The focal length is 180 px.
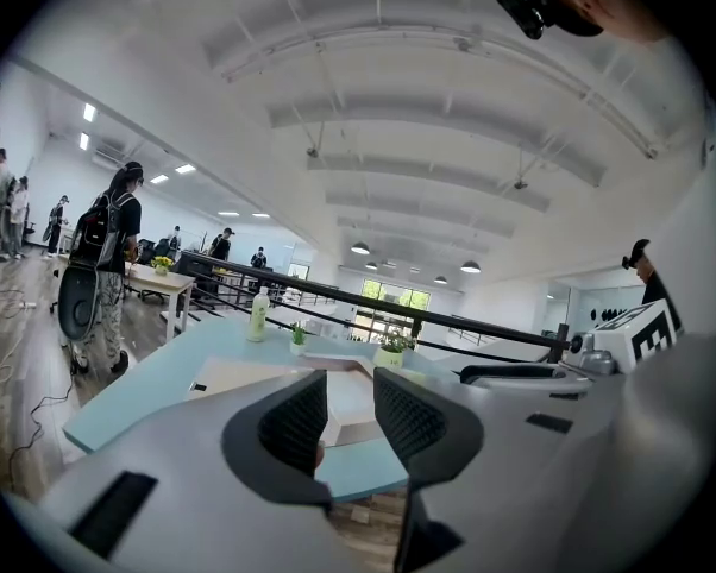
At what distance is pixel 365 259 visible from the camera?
270.96 inches

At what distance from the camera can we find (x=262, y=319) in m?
0.642

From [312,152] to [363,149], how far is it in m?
1.390

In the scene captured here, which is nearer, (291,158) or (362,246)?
(291,158)

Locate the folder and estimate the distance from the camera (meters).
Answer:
(237,376), 0.387 meters

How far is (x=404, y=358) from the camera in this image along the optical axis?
3.092ft

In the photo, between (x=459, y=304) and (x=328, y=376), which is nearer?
(x=328, y=376)

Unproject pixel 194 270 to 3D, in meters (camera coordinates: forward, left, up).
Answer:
(2.076, 2.406, 0.233)

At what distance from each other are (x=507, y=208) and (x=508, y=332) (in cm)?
425.8

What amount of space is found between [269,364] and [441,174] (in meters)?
4.235

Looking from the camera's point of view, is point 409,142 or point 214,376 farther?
point 409,142

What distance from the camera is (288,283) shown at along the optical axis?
148.2cm

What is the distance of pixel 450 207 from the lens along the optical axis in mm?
4432

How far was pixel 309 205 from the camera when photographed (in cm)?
456.8

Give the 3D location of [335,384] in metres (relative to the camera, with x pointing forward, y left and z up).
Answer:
(0.504, 0.065, -0.299)

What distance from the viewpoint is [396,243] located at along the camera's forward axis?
6483 mm

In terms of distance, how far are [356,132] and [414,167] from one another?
4.570 feet

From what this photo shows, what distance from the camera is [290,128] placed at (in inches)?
98.87
